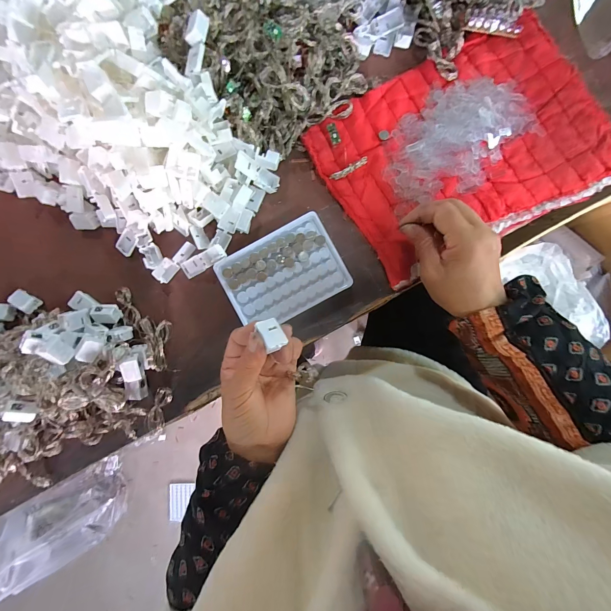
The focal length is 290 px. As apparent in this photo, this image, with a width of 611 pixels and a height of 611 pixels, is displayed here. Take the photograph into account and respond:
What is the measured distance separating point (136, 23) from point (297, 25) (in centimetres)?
15.9

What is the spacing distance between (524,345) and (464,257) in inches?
3.71

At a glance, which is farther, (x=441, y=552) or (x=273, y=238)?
(x=273, y=238)

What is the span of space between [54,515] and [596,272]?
1.680m

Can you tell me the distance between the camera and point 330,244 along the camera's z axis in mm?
325

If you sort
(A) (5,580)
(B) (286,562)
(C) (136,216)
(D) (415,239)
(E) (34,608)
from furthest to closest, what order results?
(E) (34,608) > (A) (5,580) > (C) (136,216) > (D) (415,239) > (B) (286,562)

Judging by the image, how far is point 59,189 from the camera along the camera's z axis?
1.087 ft

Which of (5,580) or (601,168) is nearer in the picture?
(601,168)

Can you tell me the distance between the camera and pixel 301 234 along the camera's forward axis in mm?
321

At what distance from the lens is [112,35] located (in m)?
0.263

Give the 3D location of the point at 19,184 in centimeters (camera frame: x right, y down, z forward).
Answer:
(-32.7, -13.9, 33.0)

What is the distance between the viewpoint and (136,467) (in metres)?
1.076

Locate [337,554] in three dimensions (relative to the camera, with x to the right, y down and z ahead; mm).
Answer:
(17, 131, 152)

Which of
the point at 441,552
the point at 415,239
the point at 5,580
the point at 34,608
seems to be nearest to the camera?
the point at 441,552

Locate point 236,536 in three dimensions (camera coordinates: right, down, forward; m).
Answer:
(-0.049, 0.165, 0.207)

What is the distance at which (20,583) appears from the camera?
775mm

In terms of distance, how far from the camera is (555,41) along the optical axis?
13.29 inches

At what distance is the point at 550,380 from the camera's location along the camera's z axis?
25.1 cm

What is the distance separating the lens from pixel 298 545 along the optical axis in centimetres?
20.4

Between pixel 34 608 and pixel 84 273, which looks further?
pixel 34 608

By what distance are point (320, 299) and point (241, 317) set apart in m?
0.091

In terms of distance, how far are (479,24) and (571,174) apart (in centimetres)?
19.5

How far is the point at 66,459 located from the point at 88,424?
0.186 feet
